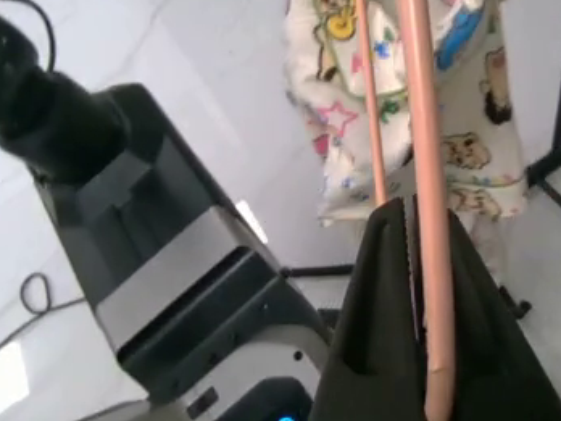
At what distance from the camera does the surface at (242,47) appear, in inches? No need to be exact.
approx. 68 inches
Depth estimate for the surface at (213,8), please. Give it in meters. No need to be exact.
approx. 1.89 meters
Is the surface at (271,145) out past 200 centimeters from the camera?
nope
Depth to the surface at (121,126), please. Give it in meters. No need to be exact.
approx. 0.51 meters
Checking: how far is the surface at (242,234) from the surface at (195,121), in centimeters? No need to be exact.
approx. 128 centimeters
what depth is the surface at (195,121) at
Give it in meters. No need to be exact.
approx. 1.66 meters
